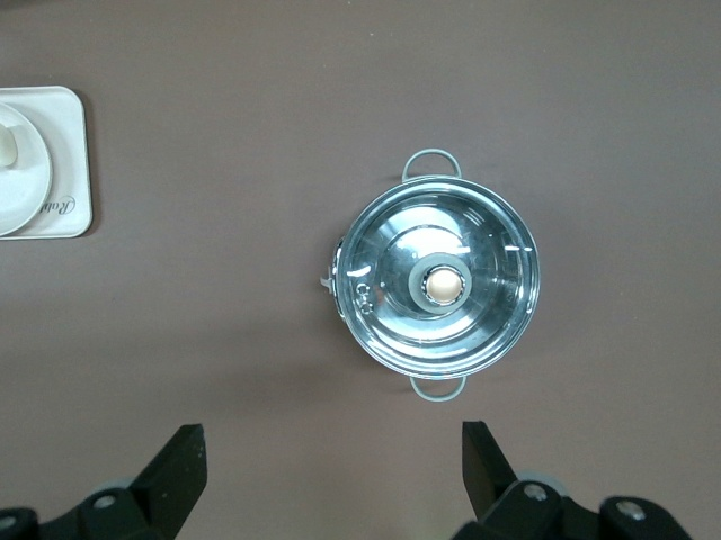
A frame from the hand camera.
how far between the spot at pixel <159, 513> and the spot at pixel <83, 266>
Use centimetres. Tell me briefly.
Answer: Somewhere around 66.1 centimetres.
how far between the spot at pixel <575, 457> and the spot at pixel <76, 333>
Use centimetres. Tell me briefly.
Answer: Somewhere around 79.0 centimetres.
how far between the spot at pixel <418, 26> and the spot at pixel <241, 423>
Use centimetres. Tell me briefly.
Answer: Somewhere around 64.3 centimetres.
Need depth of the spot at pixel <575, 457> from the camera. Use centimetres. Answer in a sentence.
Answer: It's about 66.1 centimetres away.
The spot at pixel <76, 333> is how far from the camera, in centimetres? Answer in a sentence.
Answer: I'd estimate 66.6 centimetres.
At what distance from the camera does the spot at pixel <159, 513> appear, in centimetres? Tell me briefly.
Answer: Somewhere near 11.6 centimetres.
